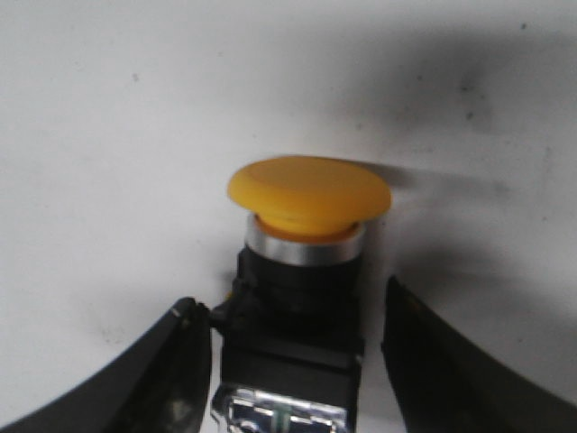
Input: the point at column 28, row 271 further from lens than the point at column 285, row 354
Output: Yes.
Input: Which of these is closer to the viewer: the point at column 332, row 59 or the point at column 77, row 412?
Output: Should be the point at column 77, row 412.
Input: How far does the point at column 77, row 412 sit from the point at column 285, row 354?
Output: Straight line: 1.9 in.
